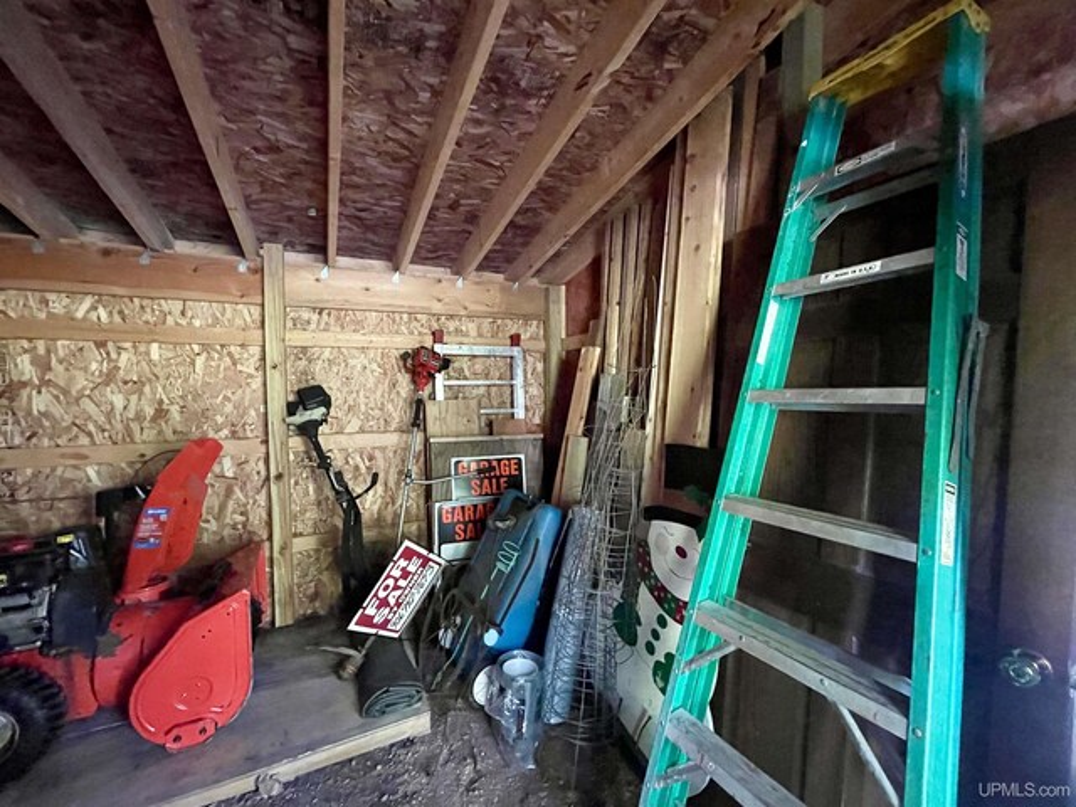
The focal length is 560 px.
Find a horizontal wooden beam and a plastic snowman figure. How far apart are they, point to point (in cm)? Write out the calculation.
Horizontal wooden beam: pixel (412, 295), depth ~ 295.3 cm
Plastic snowman figure: pixel (654, 622), depth ~ 192.5 cm
Difference in the image plane ~ 171.0 cm
Depth difference = 295.3 - 192.5 = 102.8 cm
Distance = sqrt(difference in the image plane**2 + depth difference**2) = sqrt(171.0**2 + 102.8**2) = 199.5 cm
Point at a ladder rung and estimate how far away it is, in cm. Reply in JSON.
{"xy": [807, 661], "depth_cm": 120.9}
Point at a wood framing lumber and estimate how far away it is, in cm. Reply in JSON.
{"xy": [279, 436], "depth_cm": 269.4}
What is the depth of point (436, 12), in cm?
151.0
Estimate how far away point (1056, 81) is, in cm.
124.7
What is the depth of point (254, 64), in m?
1.608
